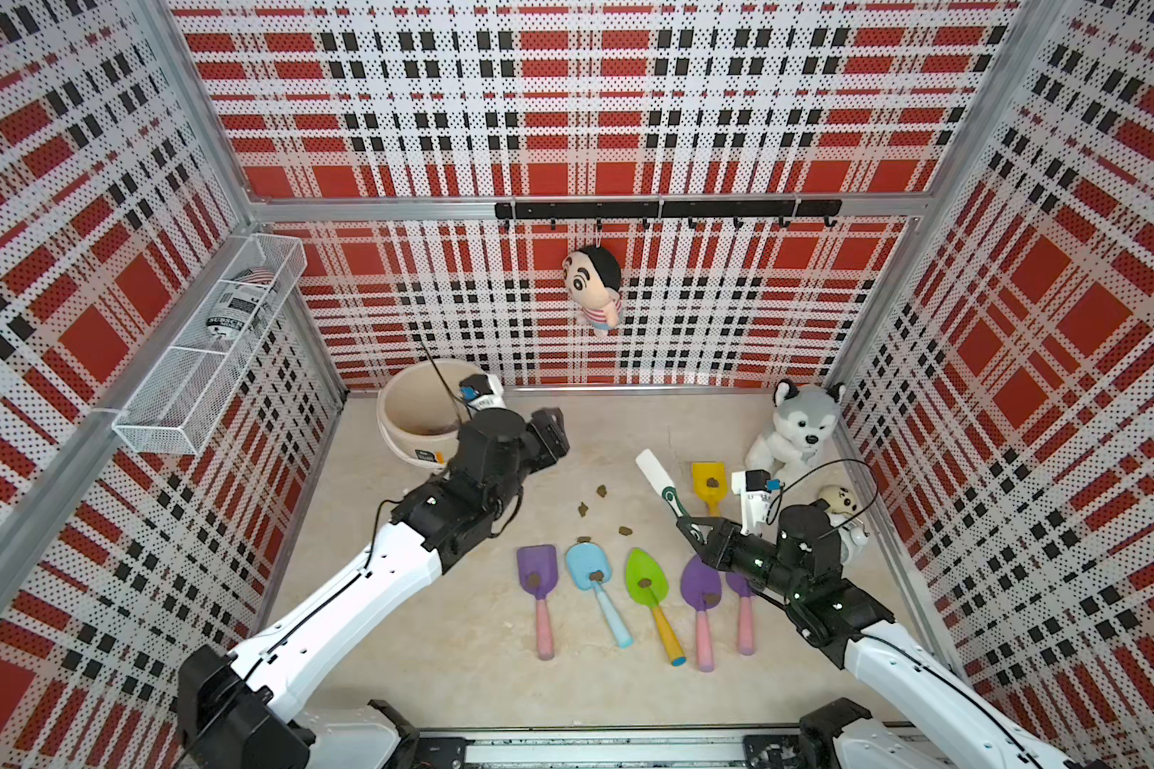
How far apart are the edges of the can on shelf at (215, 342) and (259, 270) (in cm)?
14.3
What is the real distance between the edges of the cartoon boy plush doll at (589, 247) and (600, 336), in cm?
17.0
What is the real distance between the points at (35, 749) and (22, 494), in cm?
27.3
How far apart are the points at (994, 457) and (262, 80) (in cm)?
125.4
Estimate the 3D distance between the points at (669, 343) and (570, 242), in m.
0.35
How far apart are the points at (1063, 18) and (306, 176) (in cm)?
112.7
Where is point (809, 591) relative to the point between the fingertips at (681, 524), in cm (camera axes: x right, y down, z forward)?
11.1, 5.0, -17.7
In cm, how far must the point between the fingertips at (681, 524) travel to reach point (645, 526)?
21.9
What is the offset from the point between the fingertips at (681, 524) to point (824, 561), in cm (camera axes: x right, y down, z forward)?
12.1, 1.2, -19.2
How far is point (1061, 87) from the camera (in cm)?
69.9
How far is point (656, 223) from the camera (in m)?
0.97
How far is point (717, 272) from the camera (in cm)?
105.2
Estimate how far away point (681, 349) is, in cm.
122.1
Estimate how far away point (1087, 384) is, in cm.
66.7
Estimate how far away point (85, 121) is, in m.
0.62
